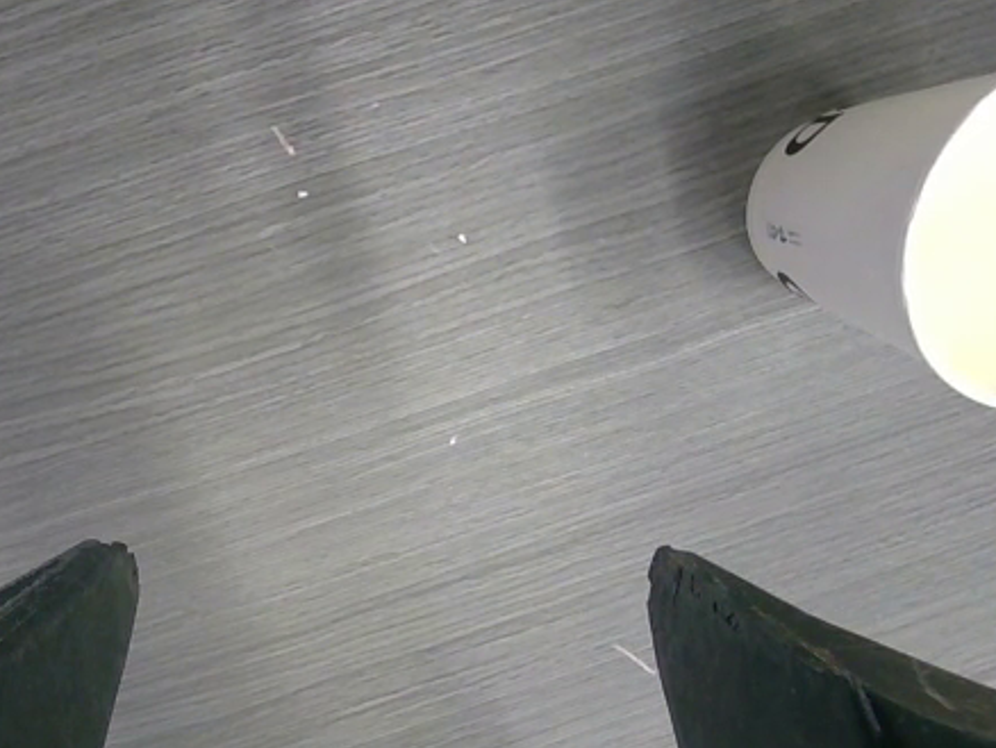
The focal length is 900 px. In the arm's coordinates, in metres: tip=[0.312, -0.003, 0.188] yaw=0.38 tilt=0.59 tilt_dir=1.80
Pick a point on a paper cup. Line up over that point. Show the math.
Paper cup: at (956, 217)
Spot straight below the gripper: (346, 357)
Offset right in the picture: about 0.141 m
Offset up in the picture: about 0.052 m
Picture right, in the arm's axes = (cos(yaw), sin(yaw)) = (cos(0.38), sin(0.38)) = (0.929, 0.371)
Picture up, in the arm's axes = (-sin(yaw), cos(yaw)) = (-0.371, 0.929)
Move = offset right * picture right + offset up * picture up = 0.141 * (0.929, 0.371) + 0.052 * (-0.371, 0.929) = (0.112, 0.101) m
Target = tip + move = (0.312, -0.003) + (0.112, 0.101) = (0.424, 0.098) m
Distance to move = sqrt(0.112^2 + 0.101^2) = 0.151 m
Lined up to begin with (within 0.02 m)? 0.151 >= 0.02, so no
